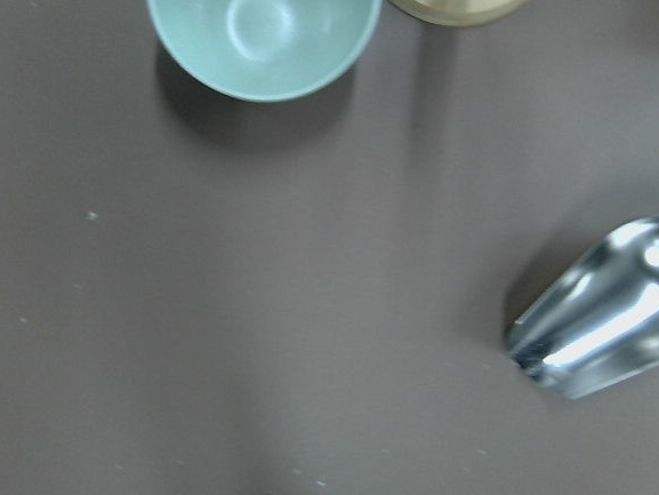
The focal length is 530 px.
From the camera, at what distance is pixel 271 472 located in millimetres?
373

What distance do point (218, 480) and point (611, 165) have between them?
0.360 m

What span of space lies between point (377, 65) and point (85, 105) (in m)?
0.202

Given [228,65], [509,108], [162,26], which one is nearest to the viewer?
[162,26]

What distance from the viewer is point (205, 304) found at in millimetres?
365

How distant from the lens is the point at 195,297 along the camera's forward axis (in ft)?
1.195

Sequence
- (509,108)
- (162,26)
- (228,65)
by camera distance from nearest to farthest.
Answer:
(162,26) → (228,65) → (509,108)

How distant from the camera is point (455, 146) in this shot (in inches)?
14.80

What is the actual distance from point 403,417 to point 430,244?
0.412ft

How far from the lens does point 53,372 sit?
358 millimetres

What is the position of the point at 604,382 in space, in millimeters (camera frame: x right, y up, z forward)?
(193, -95, 374)

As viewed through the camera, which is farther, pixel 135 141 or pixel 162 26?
pixel 135 141

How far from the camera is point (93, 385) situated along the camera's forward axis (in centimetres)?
36.0

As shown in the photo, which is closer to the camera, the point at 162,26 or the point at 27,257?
the point at 162,26

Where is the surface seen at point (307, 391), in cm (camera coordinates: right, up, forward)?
(-1.5, -10.2, 37.3)

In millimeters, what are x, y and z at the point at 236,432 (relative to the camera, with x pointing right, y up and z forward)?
(-65, -130, 370)

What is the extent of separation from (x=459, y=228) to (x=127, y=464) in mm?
286

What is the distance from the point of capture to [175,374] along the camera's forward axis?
1.197 feet

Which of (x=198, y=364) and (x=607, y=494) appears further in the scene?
(x=607, y=494)

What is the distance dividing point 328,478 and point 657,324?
0.252 m

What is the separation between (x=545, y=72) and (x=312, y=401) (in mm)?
287

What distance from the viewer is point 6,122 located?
35.0cm

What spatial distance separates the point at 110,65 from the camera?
0.354 metres
